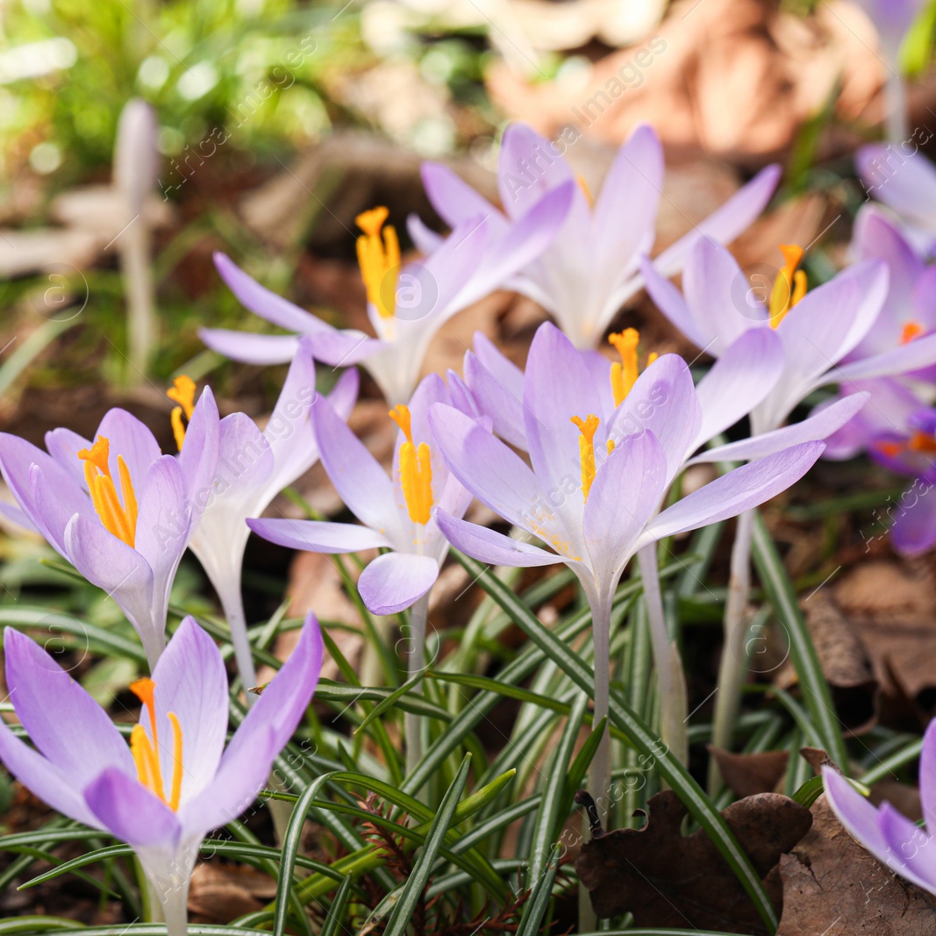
How far from the camera would you say the flower stem at (732, 645) is? Use mm. Roughly is fine. Spell it out.
=> three hundred twenty-six millimetres
How far from the camera would you say the light purple petal at (260, 737) is? Use mm. Roughly is fine. Spell it out.
=> two hundred thirty-four millimetres
How far from the camera would you say the surface at (802, 326) is? Use mm. Roughly is fine. Spell it out.
=> three hundred three millimetres
How far from the camera would you say the surface at (580, 522) is? Use mm. Roughly is fine. Spell it out.
=> two hundred seventy-one millimetres
How far from the camera would you say the surface at (560, 264) is? Use mm. Roughly is fine. Spell it out.
=> three hundred fifty-three millimetres
How far from the camera would you say the surface at (129, 506) is? Use mm. Roughly is fine. Spell it out.
=> two hundred seventy-eight millimetres
How far is the flower stem at (732, 645) away from the light purple petal at (260, 737)? Use mm. Roughly is fine. Spell it out.
=> one hundred twenty-eight millimetres
